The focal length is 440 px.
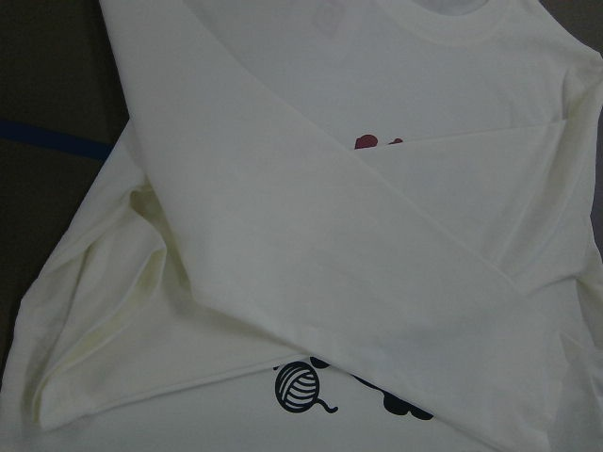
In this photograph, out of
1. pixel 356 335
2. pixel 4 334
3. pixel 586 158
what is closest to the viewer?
pixel 4 334

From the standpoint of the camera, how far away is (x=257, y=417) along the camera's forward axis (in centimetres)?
26.9

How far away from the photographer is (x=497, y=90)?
38.7cm

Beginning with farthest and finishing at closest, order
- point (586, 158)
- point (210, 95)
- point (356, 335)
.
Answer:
point (586, 158), point (356, 335), point (210, 95)

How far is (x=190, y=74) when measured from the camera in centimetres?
26.8

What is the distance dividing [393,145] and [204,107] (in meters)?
0.14

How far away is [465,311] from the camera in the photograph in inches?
13.64

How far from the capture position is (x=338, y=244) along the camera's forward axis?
0.992 ft

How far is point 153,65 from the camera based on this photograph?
10.14 inches

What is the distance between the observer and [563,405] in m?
0.39

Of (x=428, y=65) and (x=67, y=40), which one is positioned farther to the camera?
(x=428, y=65)

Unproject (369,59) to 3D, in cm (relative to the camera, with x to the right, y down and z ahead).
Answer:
(5.1, -12.7, 32.9)

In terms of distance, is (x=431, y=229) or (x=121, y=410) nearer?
(x=121, y=410)

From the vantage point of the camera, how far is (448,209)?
350 millimetres

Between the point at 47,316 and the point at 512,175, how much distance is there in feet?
1.20

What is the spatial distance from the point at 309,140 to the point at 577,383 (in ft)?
1.10

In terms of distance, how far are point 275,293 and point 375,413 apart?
11.4cm

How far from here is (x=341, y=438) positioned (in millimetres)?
292

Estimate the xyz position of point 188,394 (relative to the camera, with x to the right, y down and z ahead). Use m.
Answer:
(-0.065, 0.095, 0.252)

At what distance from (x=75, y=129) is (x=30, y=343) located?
0.11 meters

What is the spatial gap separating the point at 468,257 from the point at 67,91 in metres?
0.30

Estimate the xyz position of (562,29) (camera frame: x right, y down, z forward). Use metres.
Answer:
(0.260, -0.199, 0.435)

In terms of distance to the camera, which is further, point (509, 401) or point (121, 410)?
point (509, 401)
